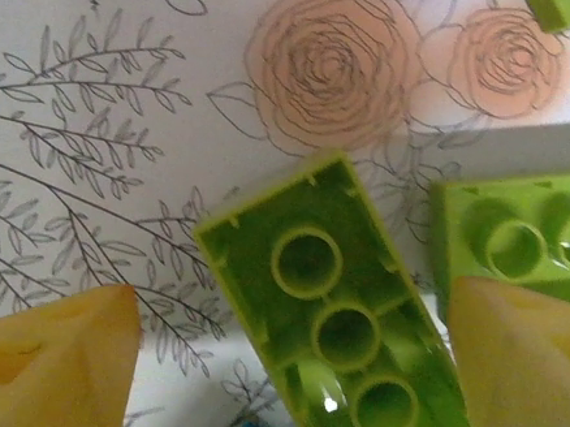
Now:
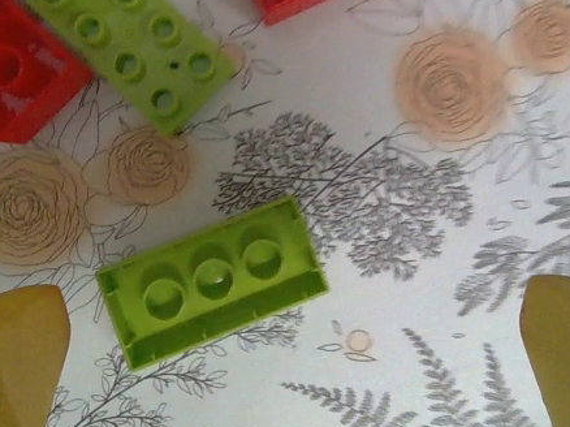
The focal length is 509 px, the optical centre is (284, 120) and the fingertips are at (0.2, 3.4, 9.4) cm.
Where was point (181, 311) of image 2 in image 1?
[535, 272]
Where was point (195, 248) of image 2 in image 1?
[569, 194]
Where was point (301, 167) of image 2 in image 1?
out of view
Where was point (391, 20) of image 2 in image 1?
out of view
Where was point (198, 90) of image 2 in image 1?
out of view
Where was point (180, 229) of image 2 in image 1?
[526, 161]
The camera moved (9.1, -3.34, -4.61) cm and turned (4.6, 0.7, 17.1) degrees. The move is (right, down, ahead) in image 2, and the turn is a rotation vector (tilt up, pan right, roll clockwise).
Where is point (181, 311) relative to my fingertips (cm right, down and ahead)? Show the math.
In image 1: (535, 272)
Lens distortion: small
Corrected for the turn = (535, 272) rotated by (-4.6, -0.7, -17.1) degrees = (573, 234)
Parallax in x = 573 - 181 = 392 px
Pixels from centre = 573 - 284 = 289 px
Depth = (focal length * move right - pixels from centre * move ahead) / parallax = (509 * 9.1 - 289 * (-4.61)) / 392 = (4631.9 - (-1332.29)) / 392 = 5964.19 / 392 = 15.2 cm
Right of the camera = (x - centre x) * depth / focal length = (181 - 284) * 15.2 / 509 = -3.1 cm
Down from the camera = (y - centre y) * depth / focal length = (311 - 120) * 15.2 / 509 = 5.7 cm
Offset = (right, down, depth) - fingertips = (-3.1, 5.7, 15.2) - (0.2, 3.4, 9.4) = (-3.3, 2.3, 5.8) cm
If I closed now, would that point be between the fingertips? no
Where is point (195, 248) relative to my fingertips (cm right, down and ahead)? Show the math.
In image 1: (569, 194)
Lens distortion: small
Corrected for the turn = (569, 194) rotated by (-4.6, -0.7, -17.1) degrees = (578, 148)
Parallax in x = 578 - 195 = 383 px
Pixels from centre = 578 - 284 = 294 px
Depth = (focal length * move right - pixels from centre * move ahead) / parallax = (509 * 9.1 - 294 * (-4.61)) / 383 = (4631.9 - (-1355.34)) / 383 = 5987.24 / 383 = 15.6 cm
Right of the camera = (x - centre x) * depth / focal length = (195 - 284) * 15.6 / 509 = -2.7 cm
Down from the camera = (y - centre y) * depth / focal length = (248 - 120) * 15.6 / 509 = 3.9 cm
Offset = (right, down, depth) - fingertips = (-2.7, 3.9, 15.6) - (0.2, 3.4, 9.4) = (-2.9, 0.5, 6.2) cm
If I closed now, would that point be between the fingertips? no
